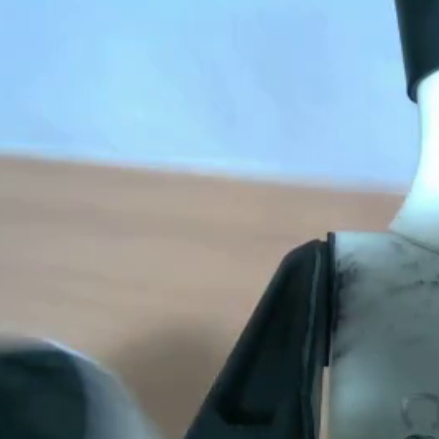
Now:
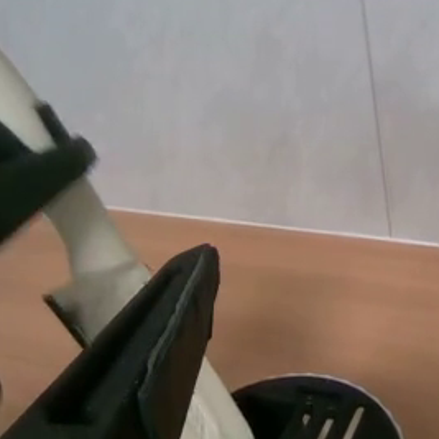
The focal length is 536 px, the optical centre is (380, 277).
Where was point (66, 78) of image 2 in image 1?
out of view
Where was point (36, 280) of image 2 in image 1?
out of view
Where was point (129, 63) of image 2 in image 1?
out of view
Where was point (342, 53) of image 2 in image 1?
out of view
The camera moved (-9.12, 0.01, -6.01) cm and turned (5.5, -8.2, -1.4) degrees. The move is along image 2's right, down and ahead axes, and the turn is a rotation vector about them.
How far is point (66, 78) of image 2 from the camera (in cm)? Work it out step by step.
Same point in image 1: out of view, so can't triangulate
Depth ~ 84.8 cm
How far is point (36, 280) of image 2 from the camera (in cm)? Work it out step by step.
Same point in image 1: out of view, so can't triangulate
Depth ~ 90.0 cm
